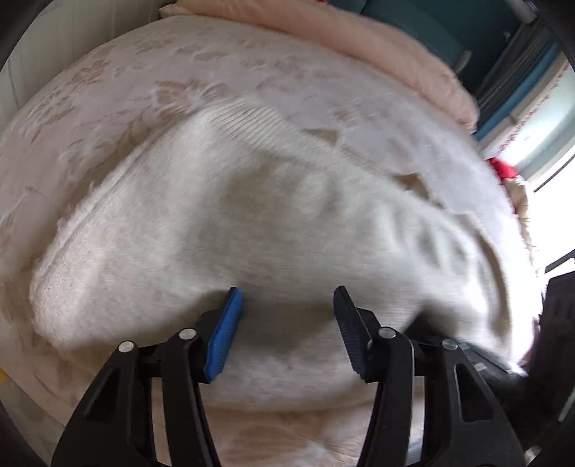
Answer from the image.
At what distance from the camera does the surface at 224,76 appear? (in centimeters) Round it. Estimated at 27 cm.
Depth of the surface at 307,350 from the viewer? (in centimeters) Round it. That's 12 cm.
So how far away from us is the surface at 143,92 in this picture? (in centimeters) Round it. Around 20 cm.
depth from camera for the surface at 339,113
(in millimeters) About 320 mm.
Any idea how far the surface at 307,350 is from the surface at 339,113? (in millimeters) That's roughly 343 mm.
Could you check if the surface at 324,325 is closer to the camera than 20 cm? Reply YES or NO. YES
